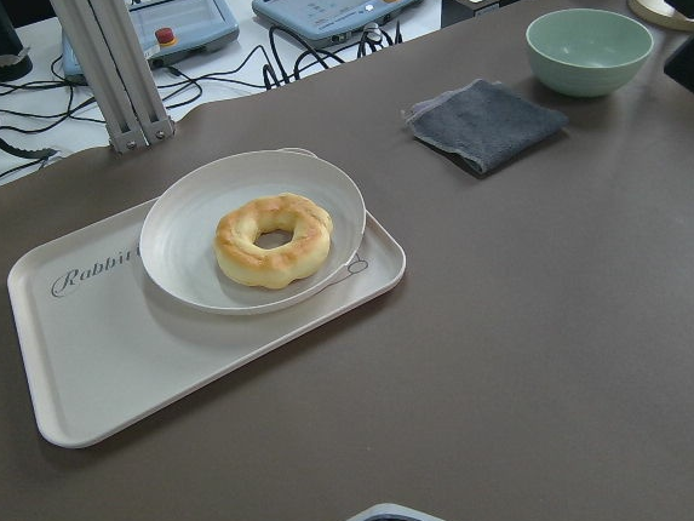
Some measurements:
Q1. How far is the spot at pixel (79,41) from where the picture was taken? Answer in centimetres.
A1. 53.5 cm

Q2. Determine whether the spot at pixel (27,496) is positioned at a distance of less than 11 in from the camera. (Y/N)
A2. N

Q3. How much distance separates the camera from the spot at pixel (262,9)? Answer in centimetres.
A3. 102.7 cm

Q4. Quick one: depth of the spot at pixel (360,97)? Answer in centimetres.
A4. 66.8 cm

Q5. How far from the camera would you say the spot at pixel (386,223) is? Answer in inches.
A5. 20.6 in

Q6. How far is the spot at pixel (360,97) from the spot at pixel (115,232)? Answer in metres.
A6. 0.316 m

